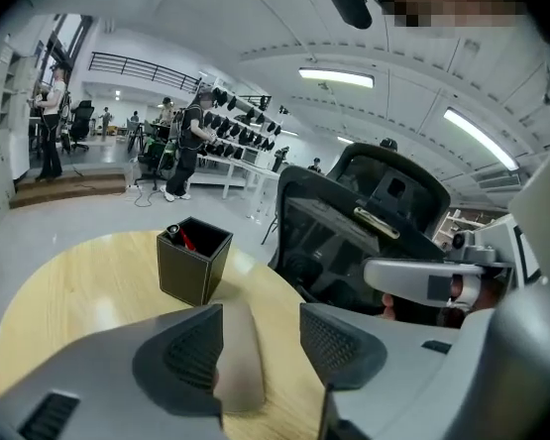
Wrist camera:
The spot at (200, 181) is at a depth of 277 cm.
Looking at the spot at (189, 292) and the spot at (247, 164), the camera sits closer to the spot at (189, 292).
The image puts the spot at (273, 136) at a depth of 353 cm.
